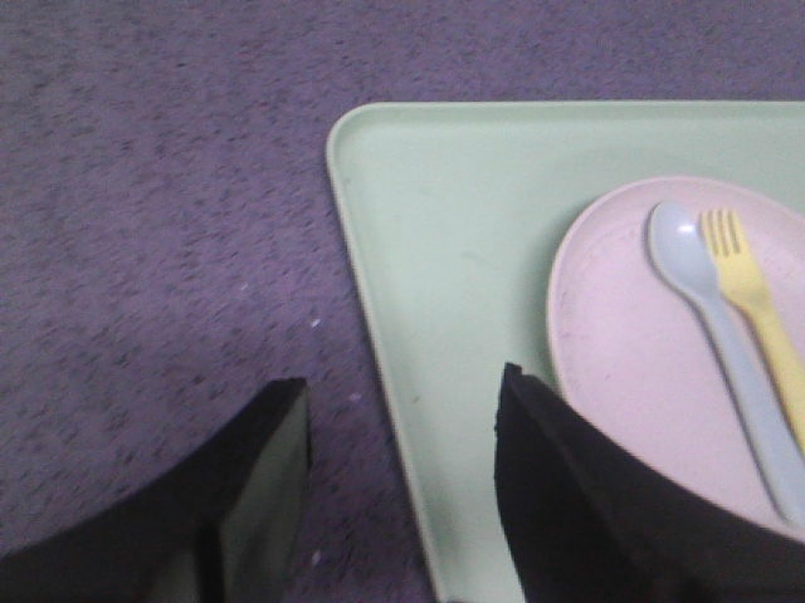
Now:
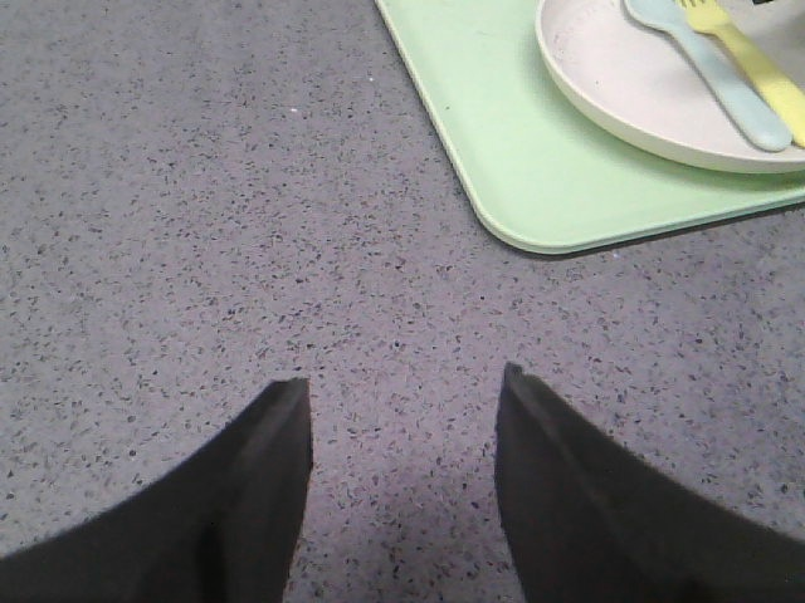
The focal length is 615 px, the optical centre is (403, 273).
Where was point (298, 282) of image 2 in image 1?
out of view
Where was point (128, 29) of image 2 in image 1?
out of view
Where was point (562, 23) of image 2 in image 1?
[574, 270]
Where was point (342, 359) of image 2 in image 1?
out of view
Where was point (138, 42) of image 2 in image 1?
out of view
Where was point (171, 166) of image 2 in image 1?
out of view
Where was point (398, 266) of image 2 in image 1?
out of view
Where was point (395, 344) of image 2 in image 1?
out of view
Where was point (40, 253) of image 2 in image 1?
out of view
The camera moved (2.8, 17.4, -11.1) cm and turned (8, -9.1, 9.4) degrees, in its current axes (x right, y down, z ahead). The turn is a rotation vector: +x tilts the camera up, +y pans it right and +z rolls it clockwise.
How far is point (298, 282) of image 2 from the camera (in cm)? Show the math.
Same point in image 1: out of view, so can't triangulate
Depth by eye ≈ 27.1 cm
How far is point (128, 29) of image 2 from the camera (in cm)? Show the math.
Same point in image 1: out of view, so can't triangulate
Depth by eye ≈ 38.4 cm
